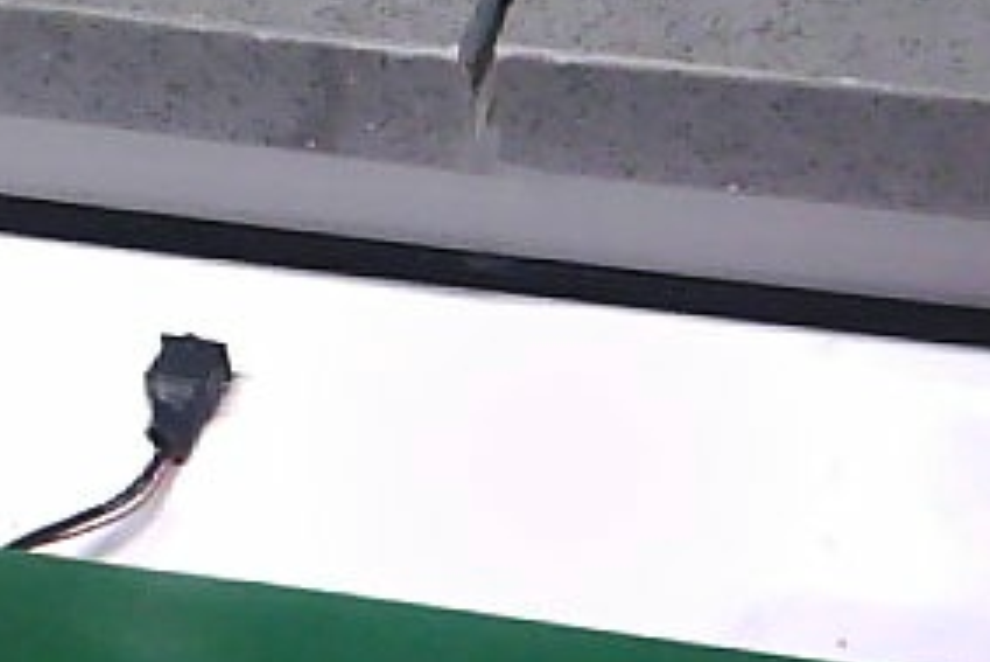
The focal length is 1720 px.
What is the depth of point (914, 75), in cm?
45.8
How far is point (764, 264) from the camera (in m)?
0.525
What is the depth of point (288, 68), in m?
0.483
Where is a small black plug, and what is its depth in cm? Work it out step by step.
Location: (187, 380)
Edge pixels: (157, 446), (204, 340)
Span in the image = sqrt((204 - 157)^2 + (446 - 340)^2) = 116 px
True span ≈ 3.6 cm
Distance from the camera = focal length * true span / span in the image = 1720 * 3.6 / 116 = 53.4 cm
